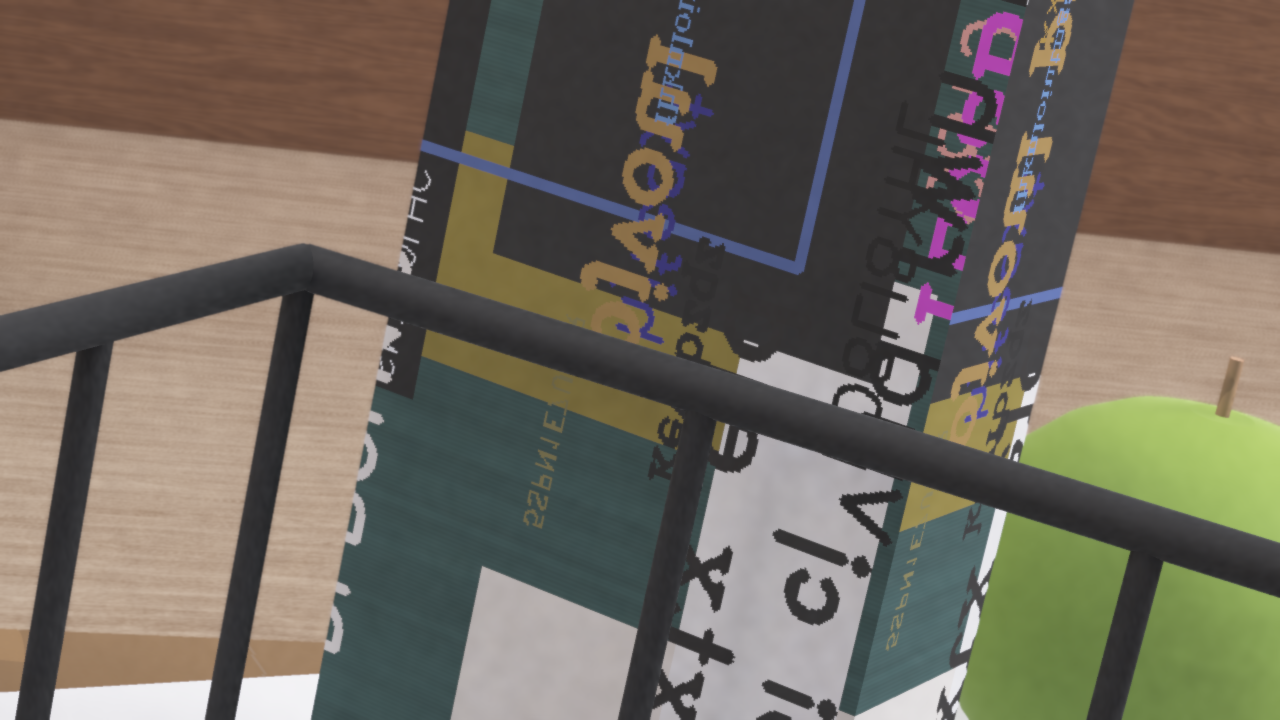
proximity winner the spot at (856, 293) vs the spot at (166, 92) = spot at (856, 293)
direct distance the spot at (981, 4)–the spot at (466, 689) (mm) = 126
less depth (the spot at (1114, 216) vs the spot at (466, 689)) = spot at (466, 689)
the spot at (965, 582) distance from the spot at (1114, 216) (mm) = 4435
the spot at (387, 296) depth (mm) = 393
